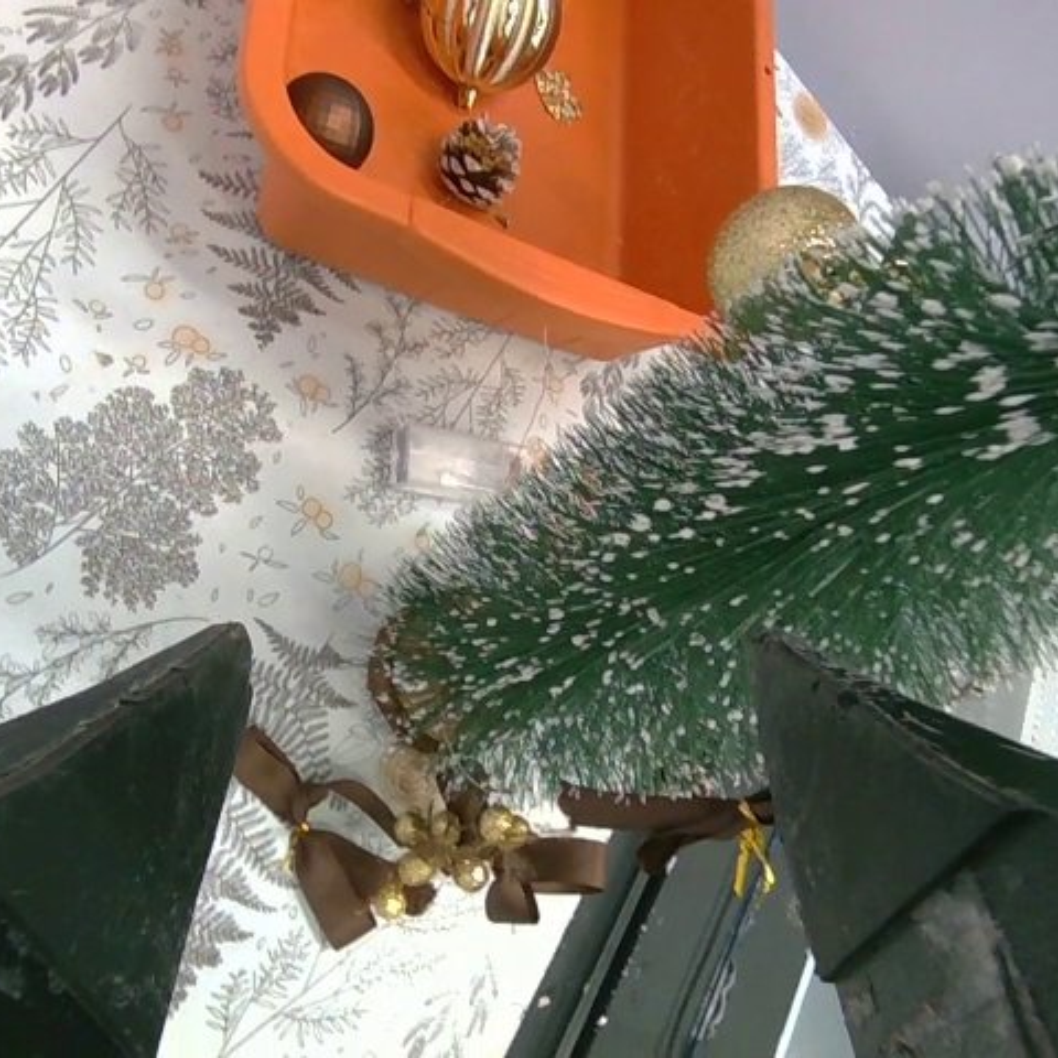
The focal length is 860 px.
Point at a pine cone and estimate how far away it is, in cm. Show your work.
Position in the image: (479, 159)
Endpoints: (439, 151), (519, 175)
Apparent size = √((519 - 439)² + (175 - 151)²) = 84 px
True size ≈ 4.4 cm
Depth = focal length × true size / apparent size = 860 × 4.4 / 84 = 45.0 cm
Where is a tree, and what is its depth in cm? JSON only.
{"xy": [856, 508], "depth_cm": 13.9}
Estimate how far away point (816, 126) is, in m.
0.70
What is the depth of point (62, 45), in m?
0.38
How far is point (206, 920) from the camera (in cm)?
34.5
